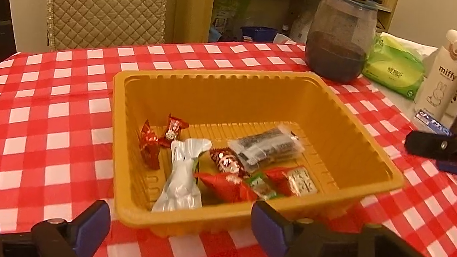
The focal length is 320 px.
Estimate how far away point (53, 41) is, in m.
1.01
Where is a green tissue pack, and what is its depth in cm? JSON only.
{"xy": [394, 63], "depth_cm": 53.5}
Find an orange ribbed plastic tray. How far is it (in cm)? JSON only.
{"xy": [223, 105], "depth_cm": 38.9}
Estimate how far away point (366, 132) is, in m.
0.31
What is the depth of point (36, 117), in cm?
37.2
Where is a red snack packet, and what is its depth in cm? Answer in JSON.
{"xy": [174, 124], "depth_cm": 35.7}
